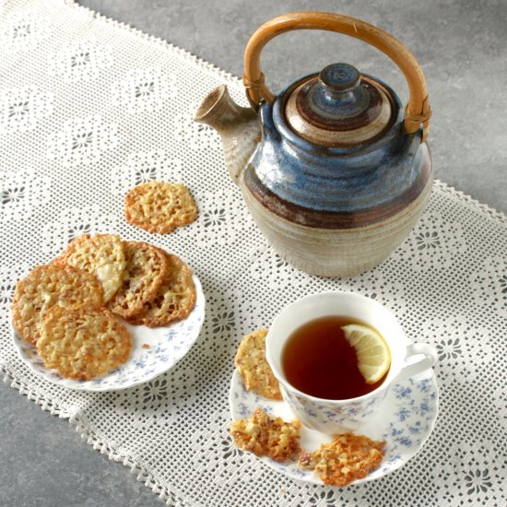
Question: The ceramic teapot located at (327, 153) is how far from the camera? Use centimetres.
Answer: 87.1cm

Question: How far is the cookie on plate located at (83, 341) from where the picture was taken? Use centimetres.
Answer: 91.7cm

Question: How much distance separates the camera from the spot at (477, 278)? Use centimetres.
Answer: 97.5cm

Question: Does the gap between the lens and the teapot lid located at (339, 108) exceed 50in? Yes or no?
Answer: No

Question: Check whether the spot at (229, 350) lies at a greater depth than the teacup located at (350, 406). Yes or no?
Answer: Yes

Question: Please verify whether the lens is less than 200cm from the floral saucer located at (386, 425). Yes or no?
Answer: Yes

